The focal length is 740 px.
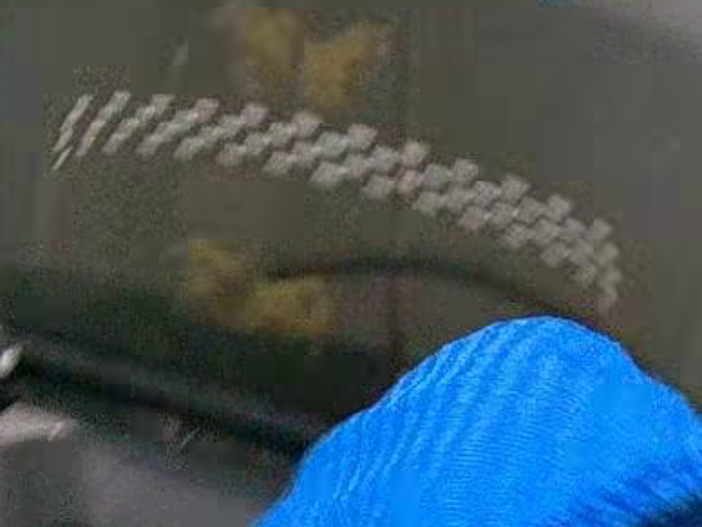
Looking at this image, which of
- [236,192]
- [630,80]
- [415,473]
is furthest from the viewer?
[236,192]

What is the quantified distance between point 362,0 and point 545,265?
4.81 inches

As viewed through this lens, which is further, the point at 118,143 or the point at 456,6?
the point at 118,143

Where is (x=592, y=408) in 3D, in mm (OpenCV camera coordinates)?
(25, 15, 73)

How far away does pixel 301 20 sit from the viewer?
0.945ft

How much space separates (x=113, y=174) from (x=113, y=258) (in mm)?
39

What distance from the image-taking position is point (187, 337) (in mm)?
354

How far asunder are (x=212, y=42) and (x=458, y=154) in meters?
0.107

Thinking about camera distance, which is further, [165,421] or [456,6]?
[165,421]

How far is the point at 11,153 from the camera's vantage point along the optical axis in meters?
0.347

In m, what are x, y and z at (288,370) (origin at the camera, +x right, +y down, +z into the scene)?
(-0.029, 0.050, 0.343)

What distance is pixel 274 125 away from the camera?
1.011 ft

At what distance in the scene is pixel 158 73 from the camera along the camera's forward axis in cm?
31.6

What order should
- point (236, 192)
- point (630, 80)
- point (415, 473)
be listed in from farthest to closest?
point (236, 192) > point (630, 80) > point (415, 473)

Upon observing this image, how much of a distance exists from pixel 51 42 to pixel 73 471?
0.196m

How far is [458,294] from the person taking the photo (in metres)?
0.306

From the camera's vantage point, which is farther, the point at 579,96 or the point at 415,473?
the point at 579,96

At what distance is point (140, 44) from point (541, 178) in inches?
6.73

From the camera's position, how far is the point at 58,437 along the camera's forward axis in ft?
1.175

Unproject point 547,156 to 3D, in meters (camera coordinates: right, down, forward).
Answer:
(0.074, -0.040, 0.276)

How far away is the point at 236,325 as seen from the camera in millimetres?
345

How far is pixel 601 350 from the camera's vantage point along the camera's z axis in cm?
9.0

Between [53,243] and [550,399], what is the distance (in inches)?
12.75
